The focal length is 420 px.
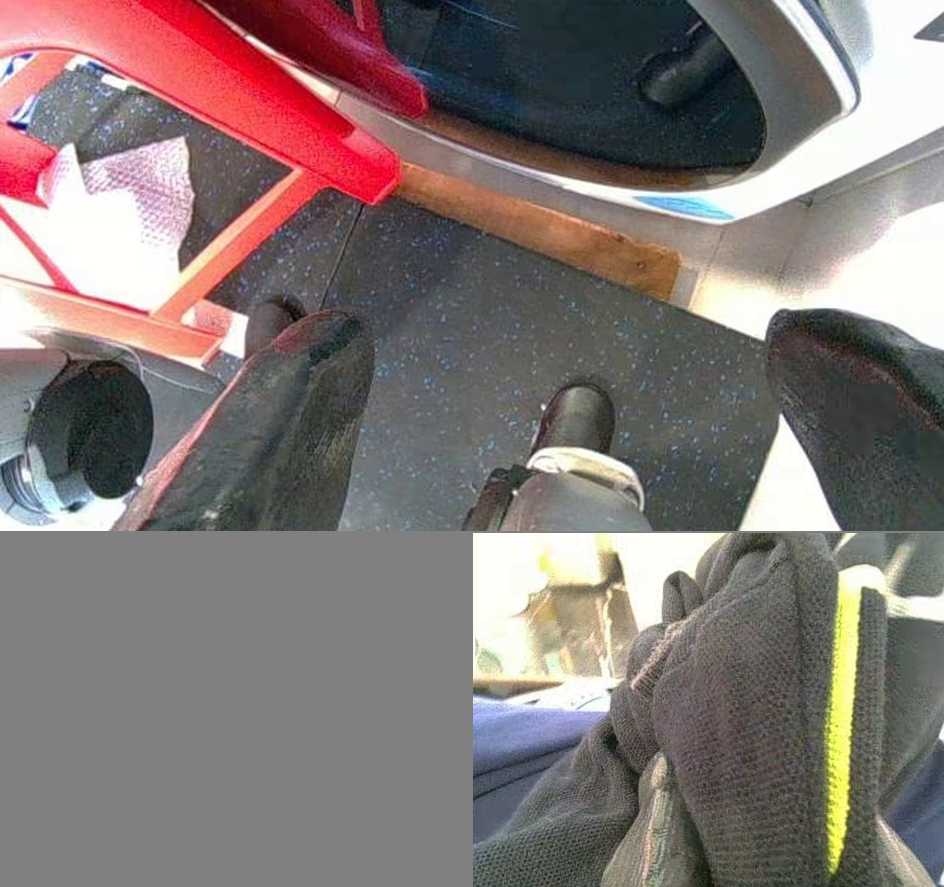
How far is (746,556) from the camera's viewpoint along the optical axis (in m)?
0.08

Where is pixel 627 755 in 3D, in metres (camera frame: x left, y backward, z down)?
(0.022, -0.113, 0.012)

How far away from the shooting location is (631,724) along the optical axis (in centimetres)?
11.0

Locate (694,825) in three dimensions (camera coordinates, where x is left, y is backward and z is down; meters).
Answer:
(0.002, -0.066, 0.019)

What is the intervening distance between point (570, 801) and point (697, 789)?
60mm

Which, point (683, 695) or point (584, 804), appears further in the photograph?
point (584, 804)

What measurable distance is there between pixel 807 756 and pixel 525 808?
0.09 m

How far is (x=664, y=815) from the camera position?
0.219 ft

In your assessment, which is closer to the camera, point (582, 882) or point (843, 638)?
point (843, 638)

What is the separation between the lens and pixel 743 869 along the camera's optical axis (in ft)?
0.19

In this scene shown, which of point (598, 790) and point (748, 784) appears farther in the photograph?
point (598, 790)

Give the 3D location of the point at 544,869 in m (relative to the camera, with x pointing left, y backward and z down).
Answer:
(0.035, -0.087, 0.034)

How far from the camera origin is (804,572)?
0.06 meters

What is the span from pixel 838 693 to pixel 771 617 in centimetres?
1.5

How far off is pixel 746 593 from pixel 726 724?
0.070 feet

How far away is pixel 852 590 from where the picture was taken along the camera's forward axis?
0.204ft

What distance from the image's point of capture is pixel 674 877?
0.06 metres

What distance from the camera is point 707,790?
0.211 feet

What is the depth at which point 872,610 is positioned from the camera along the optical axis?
6.1 centimetres

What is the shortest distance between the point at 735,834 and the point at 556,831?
0.165ft
